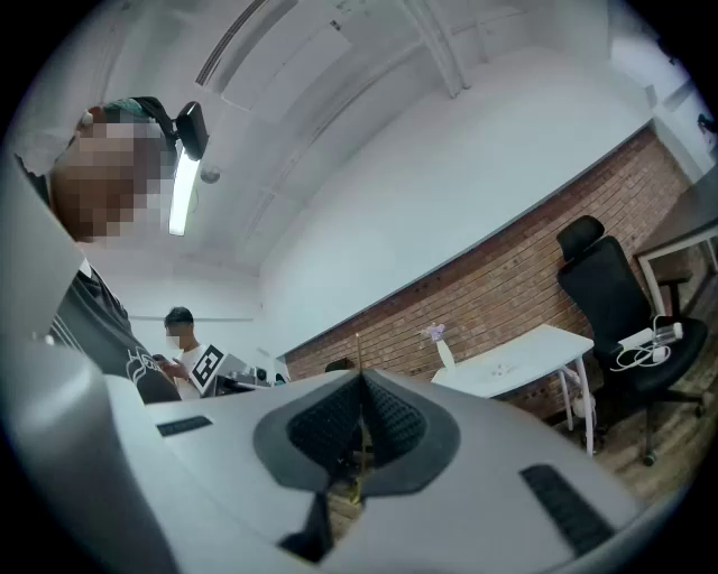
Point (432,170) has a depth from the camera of 1.2 m.
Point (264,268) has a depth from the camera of 2.9 m.
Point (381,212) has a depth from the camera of 1.5 m.
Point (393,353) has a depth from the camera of 1.4 m.
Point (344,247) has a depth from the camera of 1.7 m.
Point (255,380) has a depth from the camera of 0.2 m.
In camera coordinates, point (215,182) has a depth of 1.5 m.
